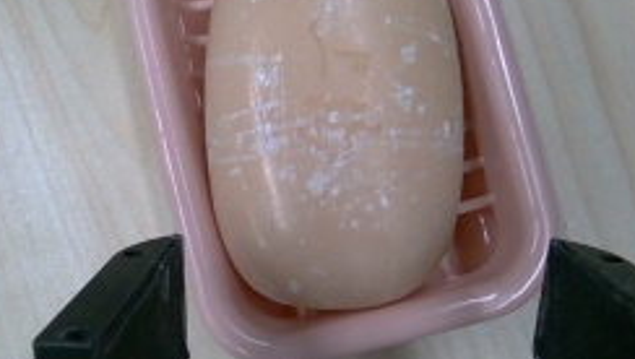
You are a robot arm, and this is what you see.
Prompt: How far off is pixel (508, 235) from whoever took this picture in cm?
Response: Roughly 13.6cm.

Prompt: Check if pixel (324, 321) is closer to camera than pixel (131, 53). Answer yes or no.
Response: Yes.

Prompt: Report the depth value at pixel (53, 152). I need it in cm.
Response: Roughly 16.2cm.

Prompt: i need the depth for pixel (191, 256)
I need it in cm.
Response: Roughly 12.6cm.

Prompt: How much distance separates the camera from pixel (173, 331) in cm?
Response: Roughly 8.8cm.

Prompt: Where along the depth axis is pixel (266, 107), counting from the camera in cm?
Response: Roughly 12.1cm.

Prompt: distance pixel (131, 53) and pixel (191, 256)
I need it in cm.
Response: Roughly 7.3cm.

